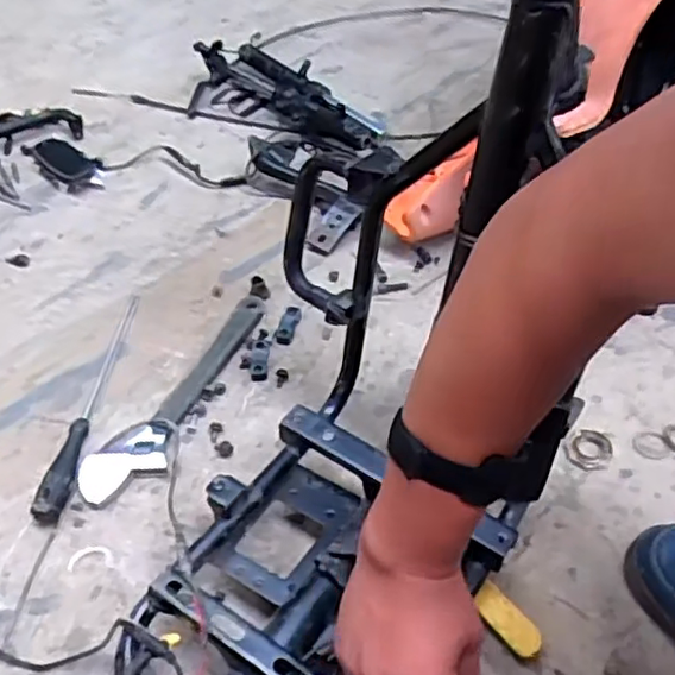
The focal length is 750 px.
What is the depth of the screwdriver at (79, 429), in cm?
79.3
